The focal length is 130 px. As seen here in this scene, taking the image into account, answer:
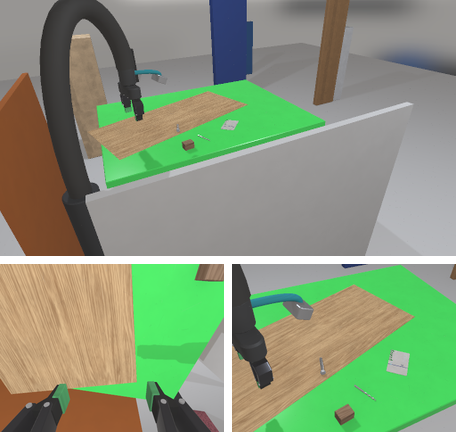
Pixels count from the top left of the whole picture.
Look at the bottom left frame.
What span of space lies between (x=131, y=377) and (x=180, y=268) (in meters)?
0.208

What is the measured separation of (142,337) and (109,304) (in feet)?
0.271

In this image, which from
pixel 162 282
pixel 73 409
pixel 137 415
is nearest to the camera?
pixel 162 282

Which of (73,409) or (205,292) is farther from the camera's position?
(73,409)

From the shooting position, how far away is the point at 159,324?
0.710ft

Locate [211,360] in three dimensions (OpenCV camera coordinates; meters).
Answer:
(0.432, 0.057, 0.538)

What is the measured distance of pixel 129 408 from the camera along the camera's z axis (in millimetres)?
536

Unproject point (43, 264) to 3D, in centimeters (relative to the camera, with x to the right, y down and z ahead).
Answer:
(-9.7, -11.7, 17.8)

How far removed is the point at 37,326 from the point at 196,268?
26.3 cm

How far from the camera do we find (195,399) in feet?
4.348

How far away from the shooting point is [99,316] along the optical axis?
0.691 ft

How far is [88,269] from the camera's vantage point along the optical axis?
181 mm

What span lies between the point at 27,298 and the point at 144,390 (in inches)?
11.27

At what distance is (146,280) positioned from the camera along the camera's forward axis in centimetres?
18.6

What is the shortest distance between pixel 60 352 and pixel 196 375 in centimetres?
132.2

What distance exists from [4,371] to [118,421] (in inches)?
15.84

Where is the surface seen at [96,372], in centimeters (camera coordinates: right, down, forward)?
(-3.3, 5.2, 26.4)

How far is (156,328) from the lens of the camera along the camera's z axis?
22.0 cm

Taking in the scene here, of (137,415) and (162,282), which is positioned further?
(137,415)

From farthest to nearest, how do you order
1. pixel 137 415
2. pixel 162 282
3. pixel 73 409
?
pixel 137 415 → pixel 73 409 → pixel 162 282

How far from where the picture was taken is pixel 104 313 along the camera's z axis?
209mm

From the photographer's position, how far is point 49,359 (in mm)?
250
